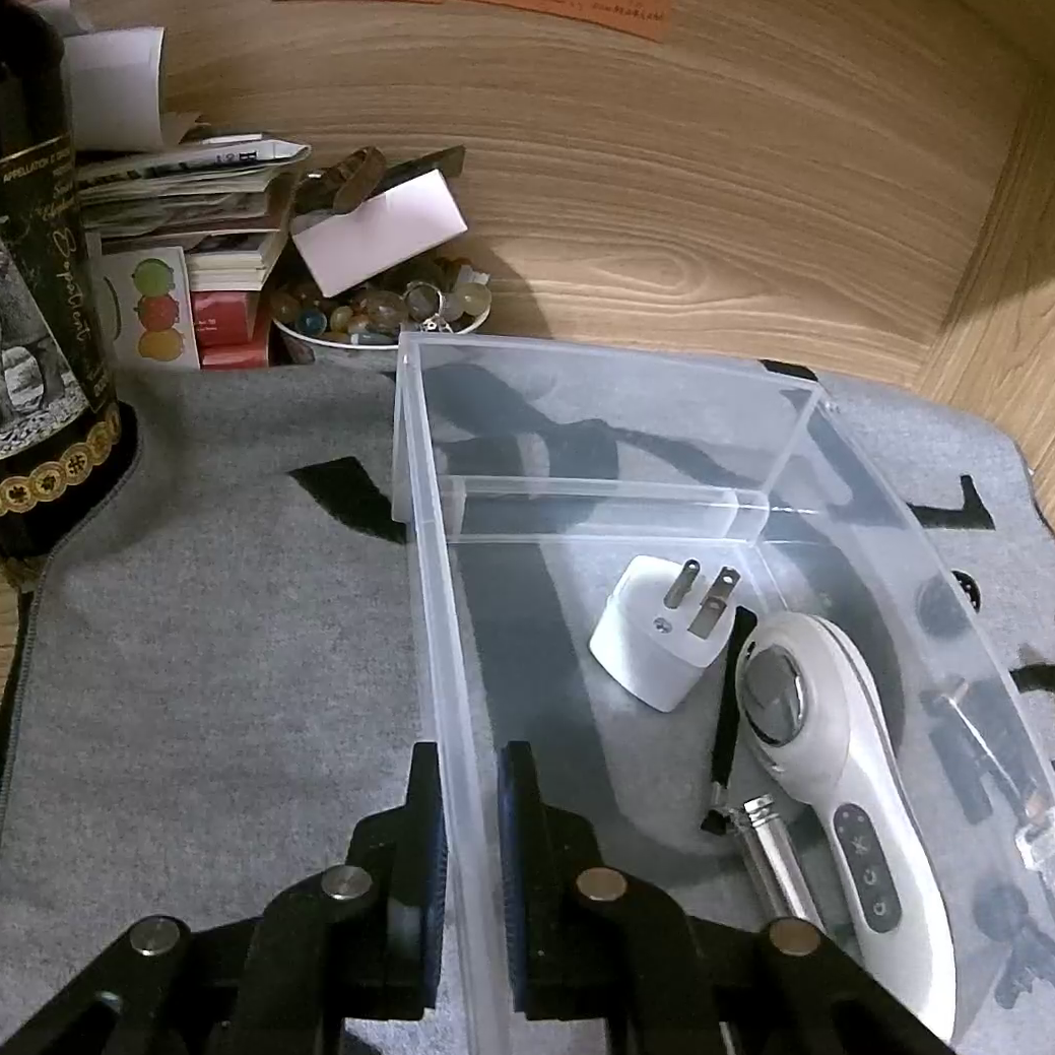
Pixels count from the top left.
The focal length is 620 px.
Starting a slow downward pan at the top of the picture, which would a viewer see before the other: the dark wine bottle at pixel (44, 414) or the white plug adapter?
(1) the dark wine bottle (2) the white plug adapter
(1)
A gripper sweeps horizontally across the image from the right edge to the left edge. Which does it pass first, the dark wine bottle at pixel (44, 414) or the white plug adapter?
(1) the white plug adapter (2) the dark wine bottle
(1)
Is the dark wine bottle at pixel (44, 414) lost if only the right half of the frame is kept?
(1) yes (2) no
(1)
